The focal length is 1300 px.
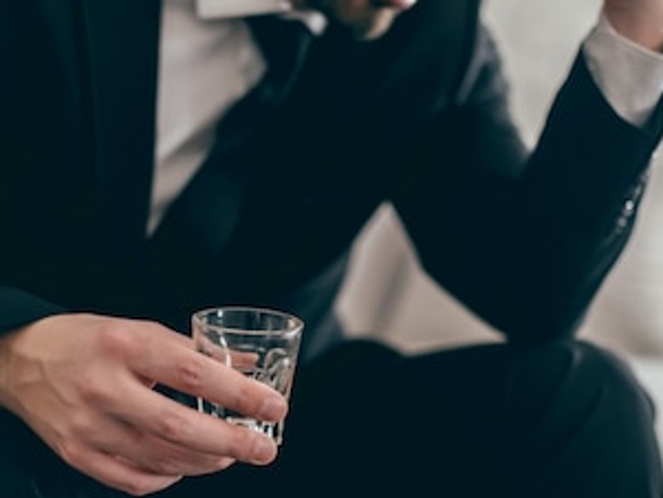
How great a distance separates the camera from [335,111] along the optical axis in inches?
46.5

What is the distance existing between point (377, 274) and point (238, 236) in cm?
113

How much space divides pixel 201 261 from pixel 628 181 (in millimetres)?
362

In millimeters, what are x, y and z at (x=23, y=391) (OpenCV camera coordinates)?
(-189, 87, 794)

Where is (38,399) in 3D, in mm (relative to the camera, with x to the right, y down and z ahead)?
(-178, 91, 784)

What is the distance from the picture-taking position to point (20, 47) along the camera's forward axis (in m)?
1.07

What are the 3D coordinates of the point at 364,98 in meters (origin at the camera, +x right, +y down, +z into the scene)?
(0.03, -0.14, 1.19)

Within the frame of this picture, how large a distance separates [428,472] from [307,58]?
0.41m

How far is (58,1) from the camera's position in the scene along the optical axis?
42.2 inches

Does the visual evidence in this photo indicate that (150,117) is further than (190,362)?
Yes

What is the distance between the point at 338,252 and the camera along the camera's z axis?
1213mm

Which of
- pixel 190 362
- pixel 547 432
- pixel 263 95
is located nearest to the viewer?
pixel 190 362

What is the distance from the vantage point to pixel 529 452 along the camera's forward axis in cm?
97

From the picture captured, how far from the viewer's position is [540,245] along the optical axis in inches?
44.4

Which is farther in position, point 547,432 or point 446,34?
point 446,34

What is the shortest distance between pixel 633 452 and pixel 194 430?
388mm

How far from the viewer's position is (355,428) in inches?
40.1

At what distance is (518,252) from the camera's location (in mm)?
1148

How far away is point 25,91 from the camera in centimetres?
108

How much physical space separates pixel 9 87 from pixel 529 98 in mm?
1653

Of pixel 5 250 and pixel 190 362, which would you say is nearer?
pixel 190 362

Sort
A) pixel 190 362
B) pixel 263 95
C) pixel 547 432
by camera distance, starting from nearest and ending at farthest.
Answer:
pixel 190 362
pixel 547 432
pixel 263 95

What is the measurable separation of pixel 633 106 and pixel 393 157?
27cm
